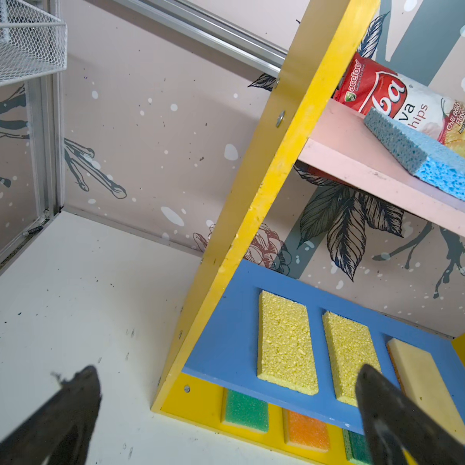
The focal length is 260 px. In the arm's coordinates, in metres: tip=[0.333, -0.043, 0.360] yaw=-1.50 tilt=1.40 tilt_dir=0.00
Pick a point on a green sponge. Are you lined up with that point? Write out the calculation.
Green sponge: pixel (244, 410)
Spot straight below the gripper: below the picture
Error right in the picture: about 0.151 m
Error up in the picture: about 0.113 m
Picture right, in the arm's axes = (cos(yaw), sin(yaw)) = (cos(-1.50), sin(-1.50)) = (0.071, -0.997)
Picture up, in the arm's axes = (-sin(yaw), cos(yaw)) = (0.997, 0.071)
Move = error right * picture right + error up * picture up = 0.151 * (0.071, -0.997) + 0.113 * (0.997, 0.071) = (0.123, -0.143) m
New position = tip + move = (0.333, -0.043) + (0.123, -0.143) = (0.456, -0.186) m
Length of the move = sqrt(0.123^2 + (-0.143)^2) = 0.189 m
Lined up (within 0.02 m)? 0.189 >= 0.02, so no
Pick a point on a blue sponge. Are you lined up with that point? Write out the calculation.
Blue sponge: pixel (425, 157)
Spot straight below the gripper: below the picture
Error right in the picture: about 0.105 m
Error up in the picture: about 0.106 m
Picture right, in the arm's axes = (cos(yaw), sin(yaw)) = (cos(-1.50), sin(-1.50)) = (0.071, -0.997)
Picture up, in the arm's axes = (-sin(yaw), cos(yaw)) = (0.997, 0.071)
Move = error right * picture right + error up * picture up = 0.105 * (0.071, -0.997) + 0.106 * (0.997, 0.071) = (0.113, -0.097) m
New position = tip + move = (0.333, -0.043) + (0.113, -0.097) = (0.446, -0.140) m
Length of the move = sqrt(0.113^2 + (-0.097)^2) = 0.149 m
Lined up (within 0.02 m)? 0.149 >= 0.02, so no
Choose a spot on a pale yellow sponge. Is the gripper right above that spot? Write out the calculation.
Pale yellow sponge: pixel (286, 349)
Spot straight below the gripper: below the picture
Error right in the picture: about 0.157 m
Error up in the picture: about 0.136 m
Picture right, in the arm's axes = (cos(yaw), sin(yaw)) = (cos(-1.50), sin(-1.50)) = (0.071, -0.997)
Picture up, in the arm's axes = (-sin(yaw), cos(yaw)) = (0.997, 0.071)
Move = error right * picture right + error up * picture up = 0.157 * (0.071, -0.997) + 0.136 * (0.997, 0.071) = (0.147, -0.147) m
New position = tip + move = (0.333, -0.043) + (0.147, -0.147) = (0.480, -0.190) m
Length of the move = sqrt(0.147^2 + (-0.147)^2) = 0.208 m
Lined up (within 0.02 m)? 0.208 >= 0.02, so no
